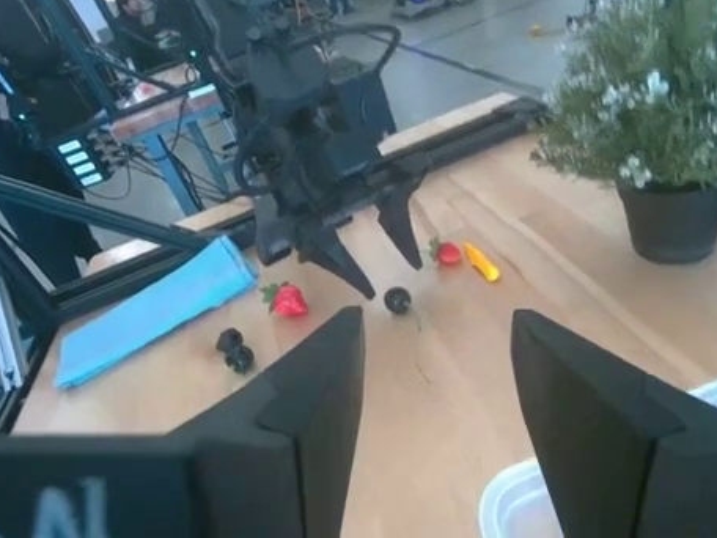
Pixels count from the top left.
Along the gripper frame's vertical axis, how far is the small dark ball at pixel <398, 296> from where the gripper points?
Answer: down 14.8 cm
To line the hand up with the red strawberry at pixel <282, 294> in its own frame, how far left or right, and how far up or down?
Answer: left 12.6 cm, down 16.6 cm
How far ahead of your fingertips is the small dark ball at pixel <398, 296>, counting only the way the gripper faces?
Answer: 33.2 cm
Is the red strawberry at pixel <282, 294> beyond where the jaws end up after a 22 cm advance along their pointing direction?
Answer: yes
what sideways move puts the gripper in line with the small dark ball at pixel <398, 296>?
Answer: left 0.8 cm
